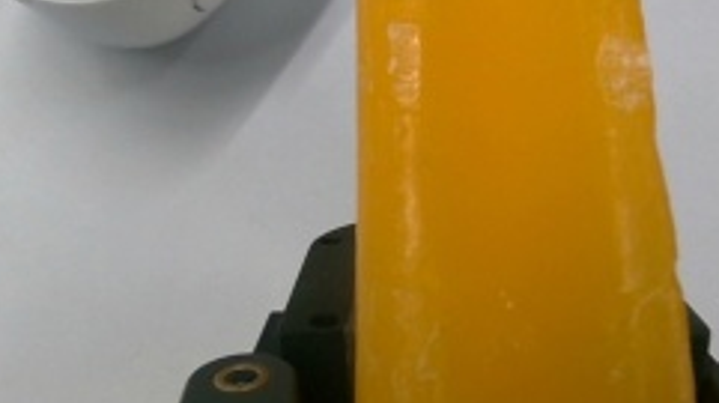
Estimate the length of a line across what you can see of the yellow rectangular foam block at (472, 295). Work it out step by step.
True span ~ 3.6 cm
Endpoints: (359, 295), (678, 295)
Span in pixels = 678 - 359 = 319 px
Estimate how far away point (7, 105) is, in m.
0.225
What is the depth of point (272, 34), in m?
0.234
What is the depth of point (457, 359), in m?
0.071
